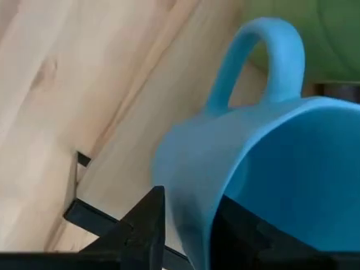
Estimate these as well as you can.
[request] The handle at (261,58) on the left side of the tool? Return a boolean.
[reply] False
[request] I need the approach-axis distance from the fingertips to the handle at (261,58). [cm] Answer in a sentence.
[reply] Along where the gripper points, the separation between its tips and the handle at (261,58) is 8.6 cm.
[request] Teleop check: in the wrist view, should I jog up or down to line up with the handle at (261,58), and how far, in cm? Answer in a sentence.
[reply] Looking through the wrist camera, the vertical separation between the gripper's forward line and the handle at (261,58) is 5.1 cm up.
